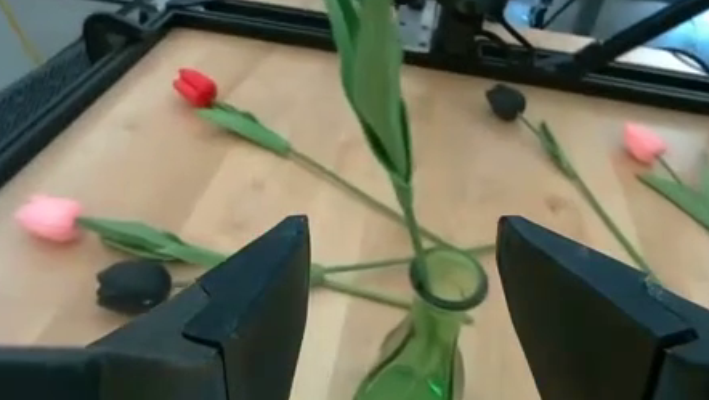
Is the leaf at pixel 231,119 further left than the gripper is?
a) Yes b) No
a
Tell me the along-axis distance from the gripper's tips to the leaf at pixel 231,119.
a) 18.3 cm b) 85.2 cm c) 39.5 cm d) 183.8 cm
c
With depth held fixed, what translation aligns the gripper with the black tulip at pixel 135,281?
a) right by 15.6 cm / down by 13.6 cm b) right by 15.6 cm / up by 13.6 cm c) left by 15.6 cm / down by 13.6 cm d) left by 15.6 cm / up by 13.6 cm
c
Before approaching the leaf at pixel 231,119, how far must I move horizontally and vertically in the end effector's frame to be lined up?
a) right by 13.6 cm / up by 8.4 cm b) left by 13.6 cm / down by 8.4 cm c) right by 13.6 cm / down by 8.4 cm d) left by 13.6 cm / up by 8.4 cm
b
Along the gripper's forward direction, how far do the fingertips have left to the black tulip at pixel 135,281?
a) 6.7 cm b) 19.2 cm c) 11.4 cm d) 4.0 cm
b
